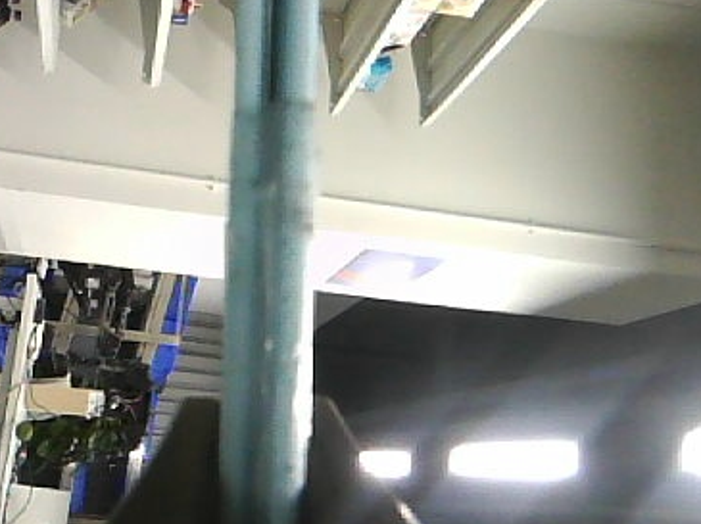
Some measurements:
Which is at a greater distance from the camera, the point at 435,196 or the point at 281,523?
the point at 435,196
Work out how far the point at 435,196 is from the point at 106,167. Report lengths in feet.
3 ft
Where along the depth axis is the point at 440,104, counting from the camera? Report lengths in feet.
9 ft
